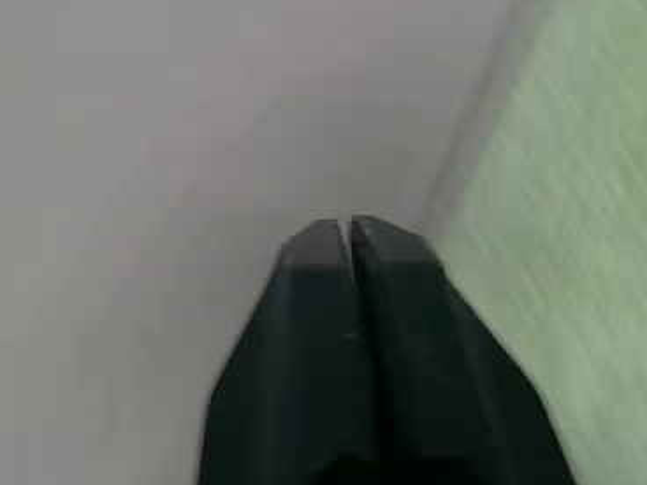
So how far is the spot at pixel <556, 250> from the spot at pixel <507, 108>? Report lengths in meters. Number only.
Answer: 0.036
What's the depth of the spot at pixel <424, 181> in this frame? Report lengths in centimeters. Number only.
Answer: 17.4
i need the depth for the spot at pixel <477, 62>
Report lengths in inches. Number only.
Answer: 7.0
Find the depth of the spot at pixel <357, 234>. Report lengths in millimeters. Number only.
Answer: 90
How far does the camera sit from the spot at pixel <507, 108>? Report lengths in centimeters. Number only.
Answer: 16.8
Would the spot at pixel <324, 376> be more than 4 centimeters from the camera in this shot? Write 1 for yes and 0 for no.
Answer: 1
